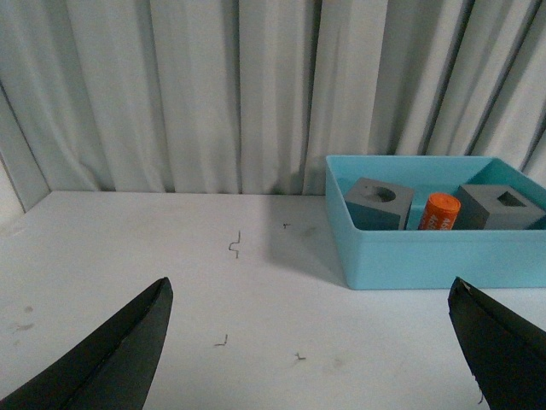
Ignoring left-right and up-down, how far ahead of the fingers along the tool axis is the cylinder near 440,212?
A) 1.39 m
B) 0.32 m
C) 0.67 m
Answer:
B
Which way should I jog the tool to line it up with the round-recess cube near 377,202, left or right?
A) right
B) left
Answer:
A
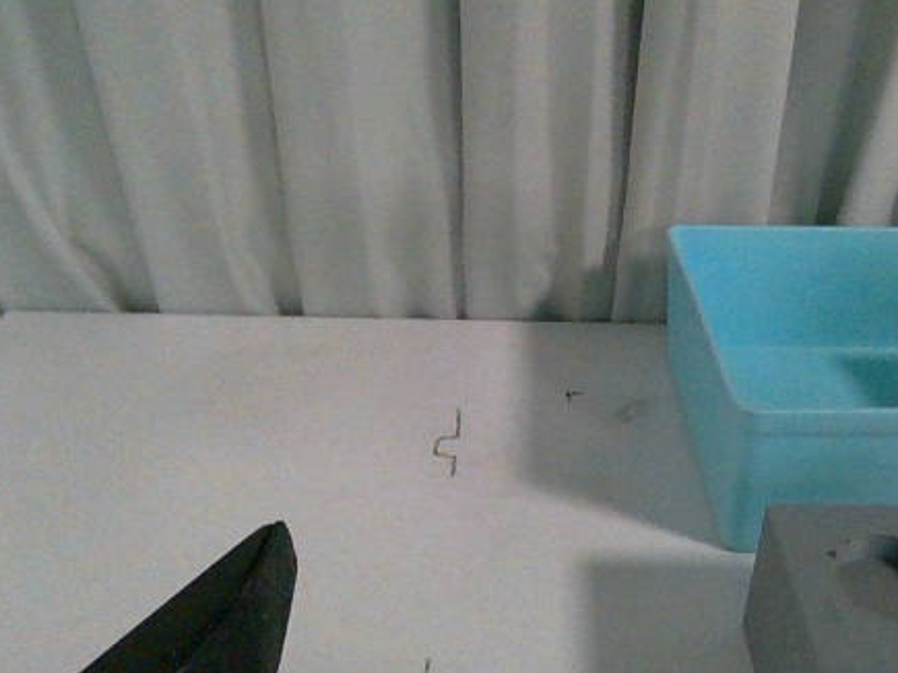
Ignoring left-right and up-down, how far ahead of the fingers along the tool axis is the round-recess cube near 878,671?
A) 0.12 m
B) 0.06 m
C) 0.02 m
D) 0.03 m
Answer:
A
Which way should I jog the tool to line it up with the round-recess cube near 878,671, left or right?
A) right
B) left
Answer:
A
